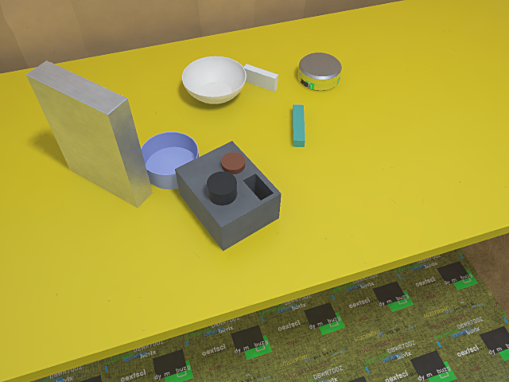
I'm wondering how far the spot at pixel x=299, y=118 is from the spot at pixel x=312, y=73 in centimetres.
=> around 11 cm
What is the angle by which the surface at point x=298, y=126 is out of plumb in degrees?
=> around 90 deg
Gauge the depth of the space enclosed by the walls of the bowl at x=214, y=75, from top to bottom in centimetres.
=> around 4 cm
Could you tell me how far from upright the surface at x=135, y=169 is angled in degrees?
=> around 0 deg
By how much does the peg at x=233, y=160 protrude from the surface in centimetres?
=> around 1 cm
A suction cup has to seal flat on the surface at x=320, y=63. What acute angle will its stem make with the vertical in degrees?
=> around 0 deg
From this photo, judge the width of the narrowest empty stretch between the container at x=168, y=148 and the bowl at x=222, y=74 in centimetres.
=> around 10 cm
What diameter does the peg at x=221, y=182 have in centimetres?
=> around 4 cm
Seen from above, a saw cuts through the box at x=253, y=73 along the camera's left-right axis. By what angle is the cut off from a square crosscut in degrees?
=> around 62 deg
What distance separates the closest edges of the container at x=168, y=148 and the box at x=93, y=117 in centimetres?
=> around 1 cm
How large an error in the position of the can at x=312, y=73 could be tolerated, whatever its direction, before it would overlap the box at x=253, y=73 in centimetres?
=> around 5 cm
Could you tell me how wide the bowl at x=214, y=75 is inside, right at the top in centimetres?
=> around 12 cm
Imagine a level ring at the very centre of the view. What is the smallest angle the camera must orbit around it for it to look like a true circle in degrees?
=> around 38 deg
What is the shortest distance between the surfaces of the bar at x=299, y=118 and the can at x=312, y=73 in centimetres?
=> around 6 cm
